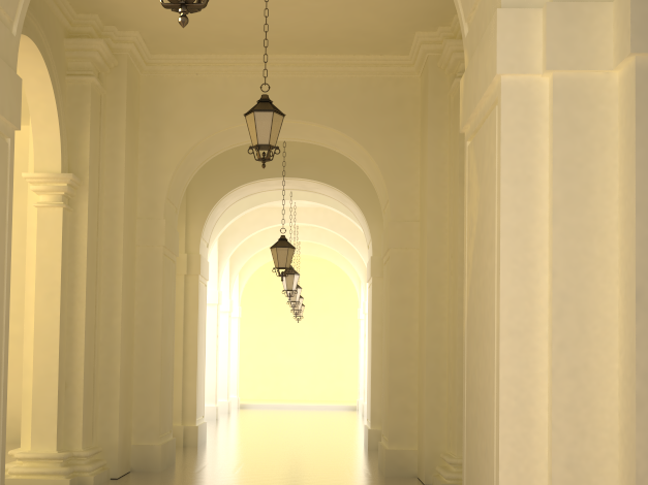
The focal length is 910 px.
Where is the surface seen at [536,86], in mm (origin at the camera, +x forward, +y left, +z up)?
(5938, -1348, 985)

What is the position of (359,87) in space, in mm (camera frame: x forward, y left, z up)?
(14709, -548, 2451)

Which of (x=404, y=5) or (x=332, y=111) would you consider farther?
(x=332, y=111)

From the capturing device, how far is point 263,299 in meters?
40.9

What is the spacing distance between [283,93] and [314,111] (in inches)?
22.8

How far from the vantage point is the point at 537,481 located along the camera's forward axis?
5.59 metres

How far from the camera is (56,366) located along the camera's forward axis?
11965mm

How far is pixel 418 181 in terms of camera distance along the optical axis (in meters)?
14.5

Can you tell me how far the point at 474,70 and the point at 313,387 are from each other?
113 feet

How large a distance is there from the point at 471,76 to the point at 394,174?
7666mm

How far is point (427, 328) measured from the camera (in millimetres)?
13191

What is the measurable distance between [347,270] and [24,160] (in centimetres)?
1831

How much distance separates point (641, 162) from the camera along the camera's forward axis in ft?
17.9

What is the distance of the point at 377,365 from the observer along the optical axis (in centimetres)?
1857

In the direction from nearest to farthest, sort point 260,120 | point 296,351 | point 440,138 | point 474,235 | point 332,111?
point 474,235 < point 260,120 < point 440,138 < point 332,111 < point 296,351

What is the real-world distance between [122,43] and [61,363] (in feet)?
16.0

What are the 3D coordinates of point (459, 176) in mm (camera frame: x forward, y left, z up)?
(12725, -1861, 890)

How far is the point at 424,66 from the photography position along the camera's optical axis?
14.3 meters

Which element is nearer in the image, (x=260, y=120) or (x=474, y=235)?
(x=474, y=235)

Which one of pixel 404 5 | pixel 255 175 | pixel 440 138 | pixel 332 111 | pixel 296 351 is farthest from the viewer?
pixel 296 351

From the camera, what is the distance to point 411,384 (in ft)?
46.2

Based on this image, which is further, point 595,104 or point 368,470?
point 368,470

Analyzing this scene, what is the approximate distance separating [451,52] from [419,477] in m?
6.24
